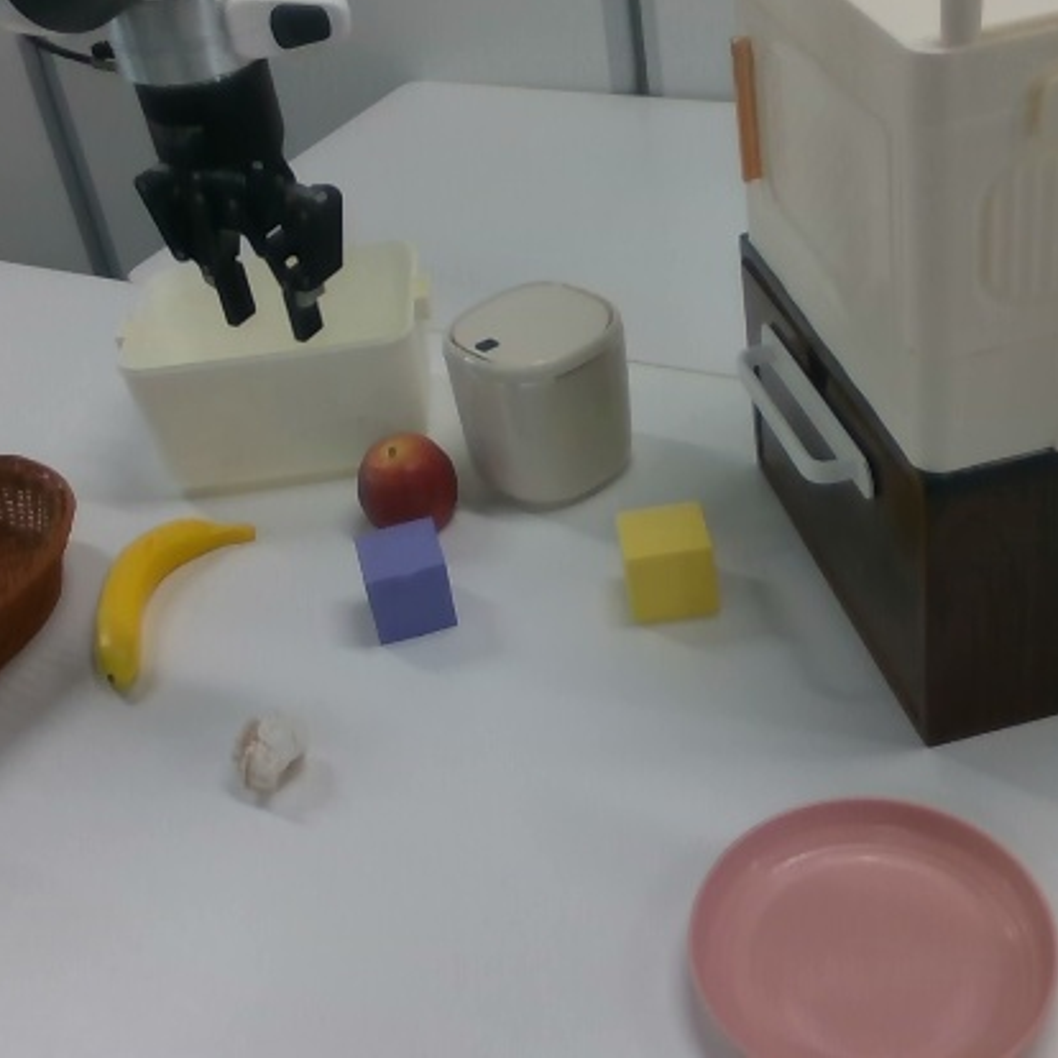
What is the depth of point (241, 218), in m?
0.897
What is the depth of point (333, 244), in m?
0.910
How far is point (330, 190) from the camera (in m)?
0.888
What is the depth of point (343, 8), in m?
0.842
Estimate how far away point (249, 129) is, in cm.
86.2
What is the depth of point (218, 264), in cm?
95.3
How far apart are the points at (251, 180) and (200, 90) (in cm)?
5.9
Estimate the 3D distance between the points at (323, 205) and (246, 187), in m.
0.048
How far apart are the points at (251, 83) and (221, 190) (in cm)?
7.6
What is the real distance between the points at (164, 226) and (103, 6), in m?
0.222
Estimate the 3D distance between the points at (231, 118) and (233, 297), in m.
0.147
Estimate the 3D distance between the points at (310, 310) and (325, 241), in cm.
5.5
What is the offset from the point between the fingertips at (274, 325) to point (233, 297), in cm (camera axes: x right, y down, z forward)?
-2.5, -1.7, -0.2
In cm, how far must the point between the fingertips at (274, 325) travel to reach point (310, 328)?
3.9
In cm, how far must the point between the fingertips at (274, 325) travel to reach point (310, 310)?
4.4
